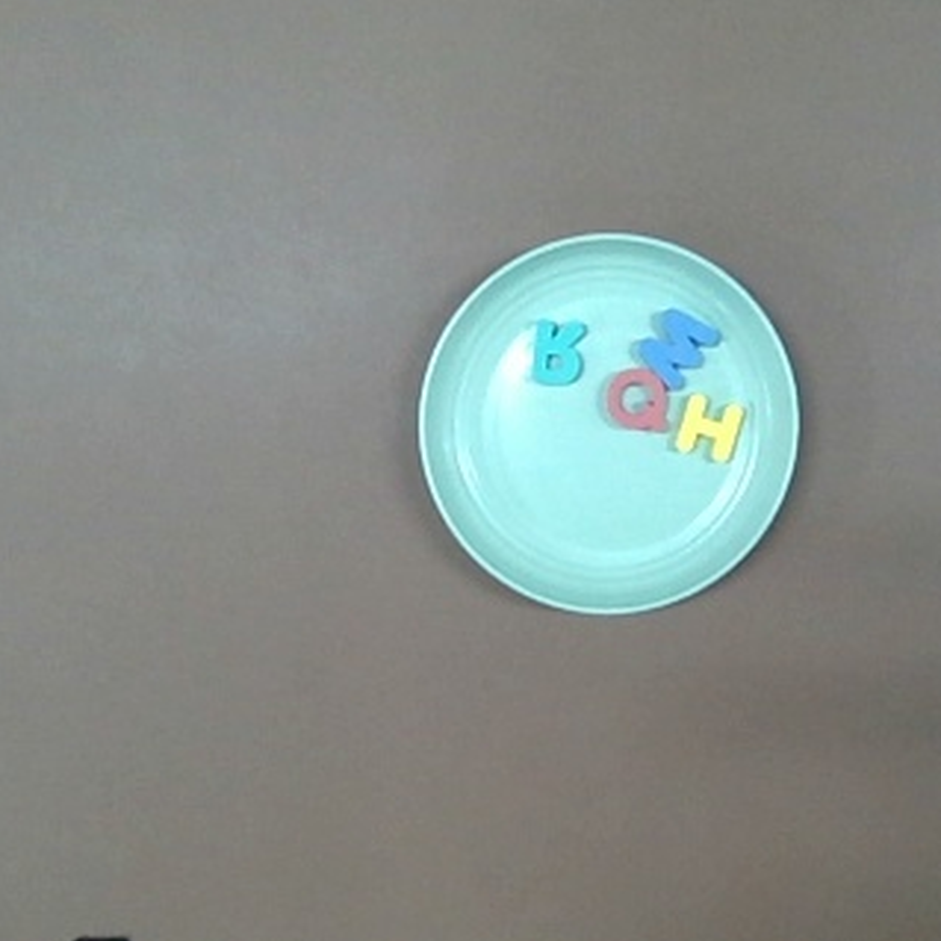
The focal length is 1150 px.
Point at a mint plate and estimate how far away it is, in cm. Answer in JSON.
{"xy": [476, 488], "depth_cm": 62.7}
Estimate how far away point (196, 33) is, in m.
0.60
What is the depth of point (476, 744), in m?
0.66
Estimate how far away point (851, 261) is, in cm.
61.3
